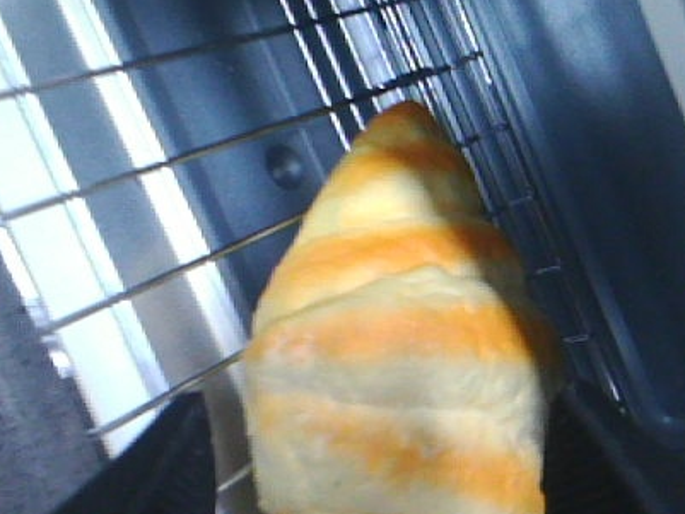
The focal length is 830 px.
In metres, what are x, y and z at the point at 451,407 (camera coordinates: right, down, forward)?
(0.016, 0.022, 0.122)

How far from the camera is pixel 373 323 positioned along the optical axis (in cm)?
12.4

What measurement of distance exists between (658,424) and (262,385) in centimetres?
21.9

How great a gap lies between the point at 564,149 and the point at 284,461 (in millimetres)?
191

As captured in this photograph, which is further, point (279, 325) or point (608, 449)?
point (279, 325)

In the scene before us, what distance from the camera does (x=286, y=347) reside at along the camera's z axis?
127 mm

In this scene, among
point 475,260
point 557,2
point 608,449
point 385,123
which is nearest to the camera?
point 608,449

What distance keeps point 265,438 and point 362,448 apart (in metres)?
0.015

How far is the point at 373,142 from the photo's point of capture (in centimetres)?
15.9

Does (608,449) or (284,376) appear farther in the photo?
(284,376)

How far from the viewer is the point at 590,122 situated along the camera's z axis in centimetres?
27.3

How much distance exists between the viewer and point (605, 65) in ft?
0.865

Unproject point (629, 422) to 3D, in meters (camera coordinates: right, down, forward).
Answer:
(0.034, 0.020, 0.099)

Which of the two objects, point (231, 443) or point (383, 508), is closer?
point (383, 508)

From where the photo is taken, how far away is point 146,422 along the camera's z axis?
186mm

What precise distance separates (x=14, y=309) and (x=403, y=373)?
161mm

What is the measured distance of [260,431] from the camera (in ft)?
0.419

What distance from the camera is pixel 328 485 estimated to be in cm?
12.2

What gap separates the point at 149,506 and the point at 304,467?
38mm

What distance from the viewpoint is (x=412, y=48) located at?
28.0 centimetres

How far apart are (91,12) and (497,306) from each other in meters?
0.134

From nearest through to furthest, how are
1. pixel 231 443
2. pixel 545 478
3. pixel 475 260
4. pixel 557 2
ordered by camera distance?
pixel 545 478 < pixel 475 260 < pixel 231 443 < pixel 557 2

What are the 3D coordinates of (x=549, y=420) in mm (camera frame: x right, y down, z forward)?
(29, 23, 117)
